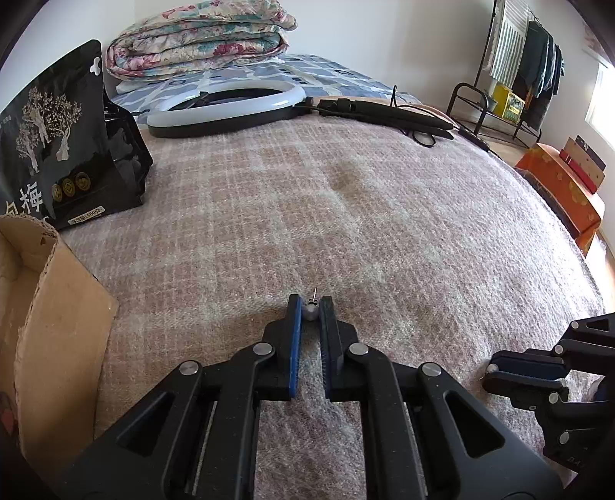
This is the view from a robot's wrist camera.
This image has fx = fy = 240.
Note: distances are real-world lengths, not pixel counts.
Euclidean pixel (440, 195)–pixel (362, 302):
5.7in
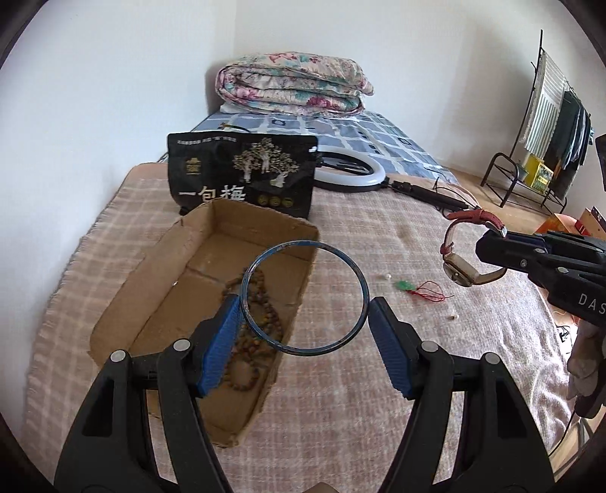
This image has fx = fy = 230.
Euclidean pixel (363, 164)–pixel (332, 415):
23.2in
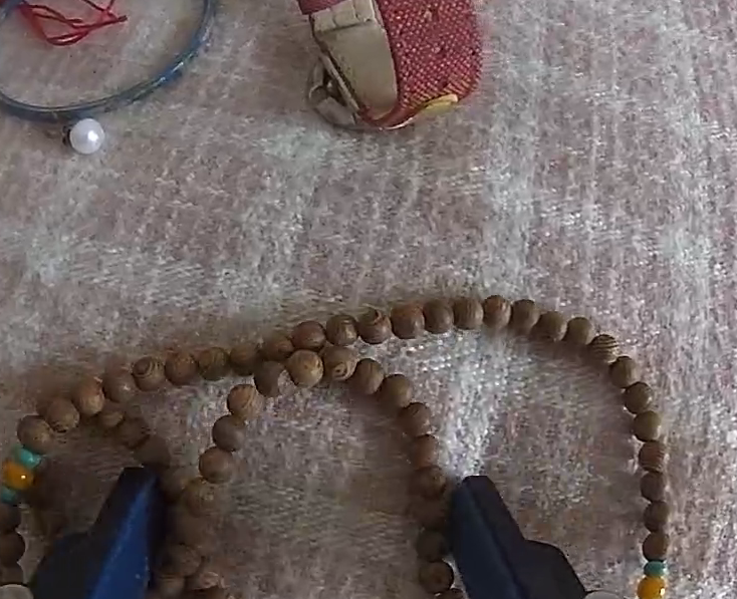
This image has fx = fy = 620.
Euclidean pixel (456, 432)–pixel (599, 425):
1.2in
